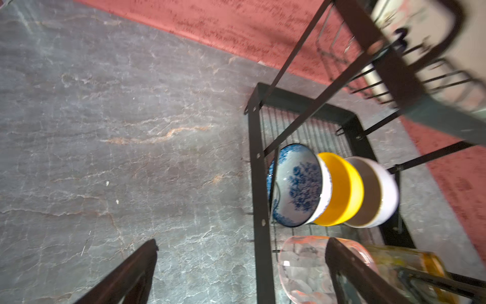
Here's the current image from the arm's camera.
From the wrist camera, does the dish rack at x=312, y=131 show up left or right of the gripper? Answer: right
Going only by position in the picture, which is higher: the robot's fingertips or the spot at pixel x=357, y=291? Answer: the robot's fingertips
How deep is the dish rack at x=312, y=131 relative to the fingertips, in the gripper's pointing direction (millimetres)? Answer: 353
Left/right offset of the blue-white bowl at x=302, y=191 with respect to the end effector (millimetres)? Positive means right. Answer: 108
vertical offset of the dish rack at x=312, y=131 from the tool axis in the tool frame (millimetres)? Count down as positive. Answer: 68
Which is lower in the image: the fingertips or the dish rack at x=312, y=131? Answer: the fingertips
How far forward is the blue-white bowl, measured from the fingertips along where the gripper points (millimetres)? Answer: 168
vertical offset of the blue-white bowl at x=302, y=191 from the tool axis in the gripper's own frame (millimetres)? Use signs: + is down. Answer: 100
